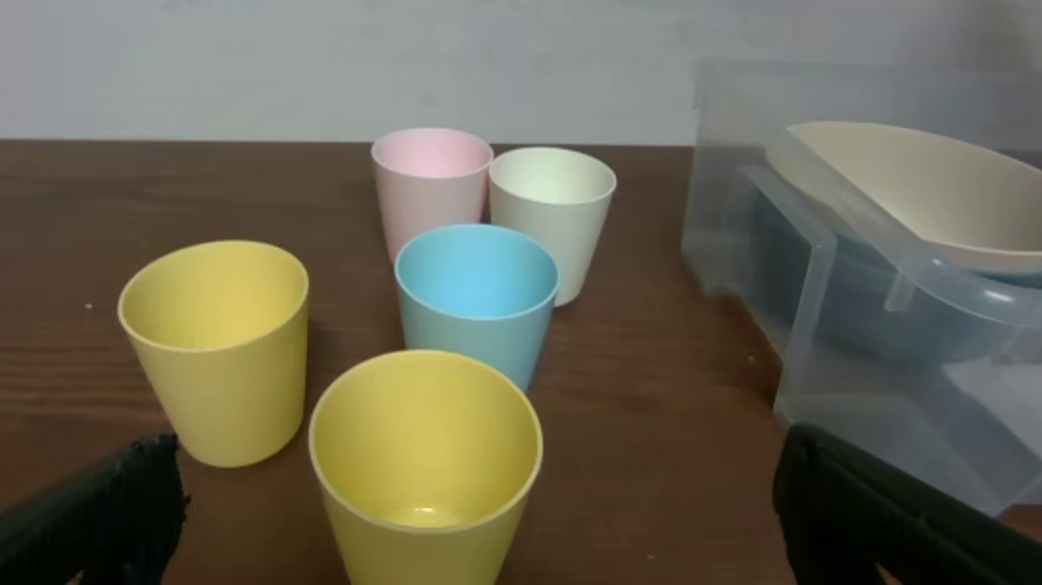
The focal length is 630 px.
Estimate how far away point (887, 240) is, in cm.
23.4
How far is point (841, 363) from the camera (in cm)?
28.0
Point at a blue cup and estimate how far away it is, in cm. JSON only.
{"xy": [476, 275], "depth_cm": 32.2}
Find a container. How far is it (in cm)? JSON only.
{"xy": [925, 346], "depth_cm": 23.5}
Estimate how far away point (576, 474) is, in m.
0.294
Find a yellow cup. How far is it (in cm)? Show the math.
Location: (213, 313)
Endpoints: (213, 242), (213, 465)
Apparent size = 465 - 242 = 223 px
True size ≈ 10.0 cm
Depth = focal length × true size / apparent size = 630 × 10.0 / 223 = 28.3 cm
